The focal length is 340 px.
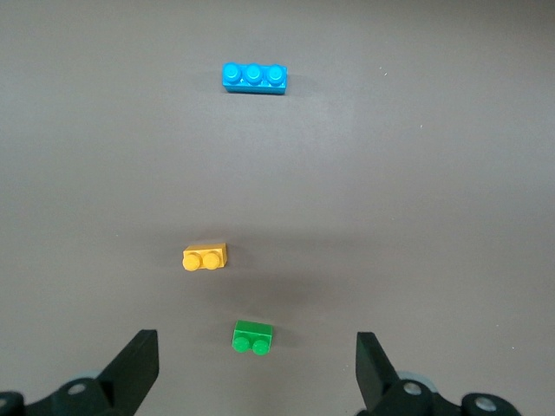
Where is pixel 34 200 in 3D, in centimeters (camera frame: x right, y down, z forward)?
(-40.7, -1.8, 55.1)

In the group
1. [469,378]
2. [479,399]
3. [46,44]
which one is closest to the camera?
[479,399]

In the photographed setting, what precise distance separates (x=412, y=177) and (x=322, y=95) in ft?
0.656

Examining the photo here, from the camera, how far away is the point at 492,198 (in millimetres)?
563

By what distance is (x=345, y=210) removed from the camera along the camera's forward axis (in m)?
0.562

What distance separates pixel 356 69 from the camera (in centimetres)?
53.0

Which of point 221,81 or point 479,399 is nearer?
point 479,399

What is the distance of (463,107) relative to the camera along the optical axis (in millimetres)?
542

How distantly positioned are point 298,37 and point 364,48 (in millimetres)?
105

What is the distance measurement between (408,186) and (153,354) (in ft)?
1.654

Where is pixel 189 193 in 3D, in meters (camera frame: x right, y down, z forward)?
(-0.149, -0.030, 0.554)

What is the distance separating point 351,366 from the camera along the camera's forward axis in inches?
23.76

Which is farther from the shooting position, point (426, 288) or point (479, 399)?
point (426, 288)

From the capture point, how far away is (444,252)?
57.5 cm

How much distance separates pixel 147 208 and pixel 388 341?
478 mm

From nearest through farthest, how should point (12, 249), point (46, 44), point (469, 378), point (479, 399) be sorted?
point (479, 399), point (46, 44), point (12, 249), point (469, 378)

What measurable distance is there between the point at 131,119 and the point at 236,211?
0.223 m

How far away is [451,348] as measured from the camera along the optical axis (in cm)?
60.2

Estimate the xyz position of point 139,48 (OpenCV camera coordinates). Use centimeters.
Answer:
(-22.0, -25.5, 52.0)

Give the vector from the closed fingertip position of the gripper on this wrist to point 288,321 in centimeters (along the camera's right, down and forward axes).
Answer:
(2.5, 13.0, 42.4)

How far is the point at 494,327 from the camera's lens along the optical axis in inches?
23.51

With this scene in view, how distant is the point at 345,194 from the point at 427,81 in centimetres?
22.2

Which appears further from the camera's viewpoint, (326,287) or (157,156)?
(326,287)

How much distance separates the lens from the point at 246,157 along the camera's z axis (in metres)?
0.547

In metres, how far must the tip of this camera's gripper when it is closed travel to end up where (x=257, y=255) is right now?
0.408

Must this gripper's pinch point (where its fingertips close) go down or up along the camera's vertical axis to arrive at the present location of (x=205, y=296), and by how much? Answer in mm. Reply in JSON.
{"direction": "down", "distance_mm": 85}

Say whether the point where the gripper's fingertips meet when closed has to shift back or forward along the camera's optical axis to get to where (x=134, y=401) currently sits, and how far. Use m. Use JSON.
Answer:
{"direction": "back", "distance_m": 0.037}
